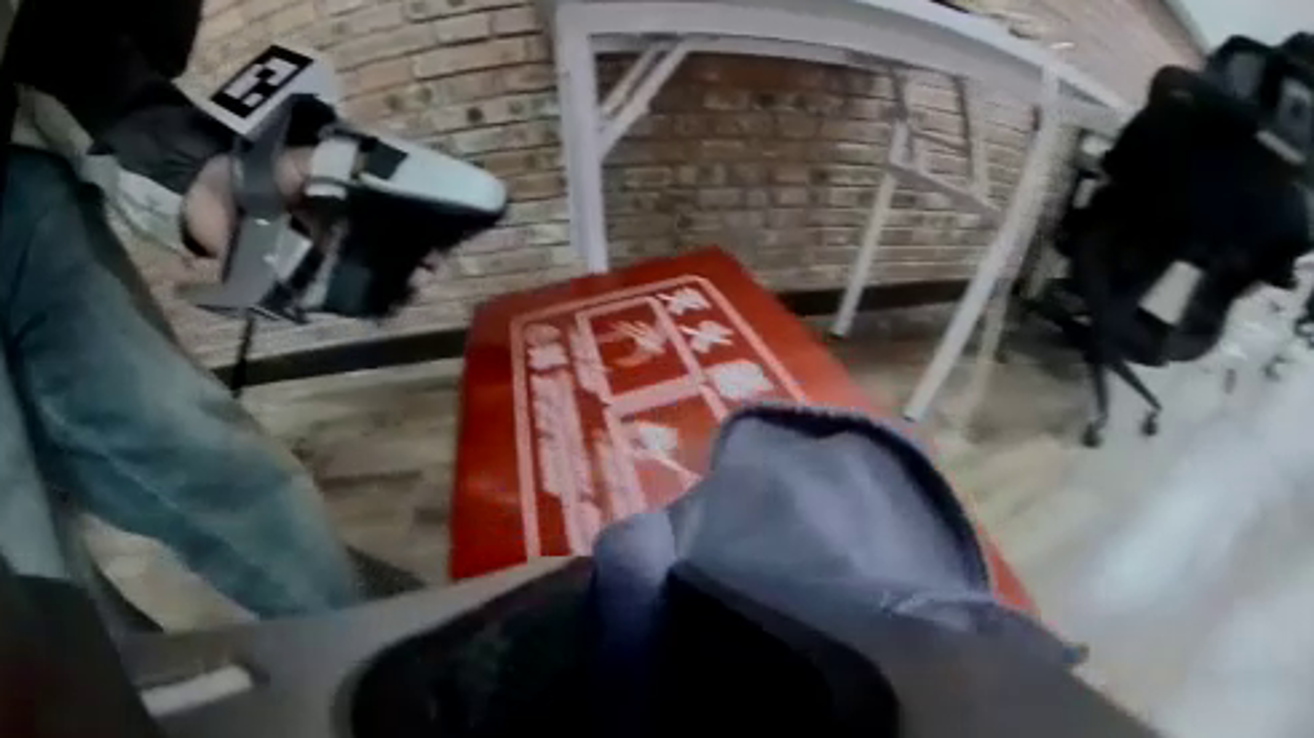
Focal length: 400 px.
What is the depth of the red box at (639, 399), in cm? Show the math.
True size ≈ 18.8 cm
Endpoints: (456, 445), (828, 352)
Apparent size = sqrt((828 - 456)^2 + (445 - 352)^2) = 383 px
Distance = focal length * true size / apparent size = 400 * 18.8 / 383 = 19.6 cm
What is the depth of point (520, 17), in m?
0.64
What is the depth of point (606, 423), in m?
0.18
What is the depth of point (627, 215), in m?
0.95
